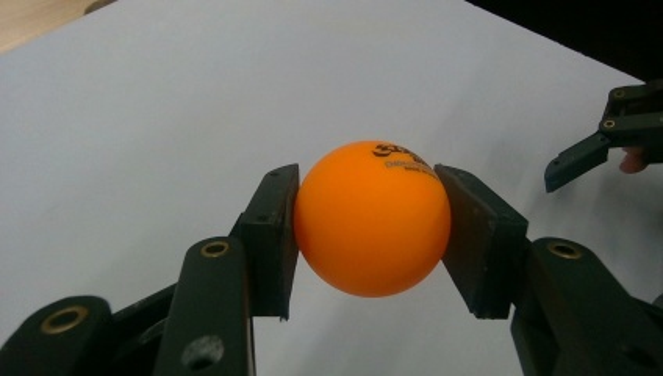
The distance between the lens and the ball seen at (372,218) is 3.2 in.
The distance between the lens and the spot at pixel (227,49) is 11.0 in.
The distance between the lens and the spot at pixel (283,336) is 6.9 in.
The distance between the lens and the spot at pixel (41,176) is 7.9 in.
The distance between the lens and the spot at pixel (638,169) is 8.1 in.
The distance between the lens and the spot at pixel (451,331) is 7.4 in.
